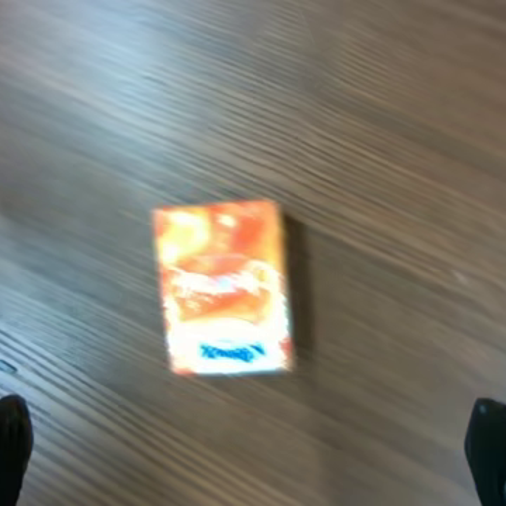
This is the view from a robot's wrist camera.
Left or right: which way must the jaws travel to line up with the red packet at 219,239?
Compared with the jaws, the red packet at 219,239 is off to the left.

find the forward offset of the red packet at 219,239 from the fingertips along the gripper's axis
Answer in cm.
Ignoring sideways offset, the red packet at 219,239 is ahead of the fingertips along the gripper's pointing direction by 10.0 cm.

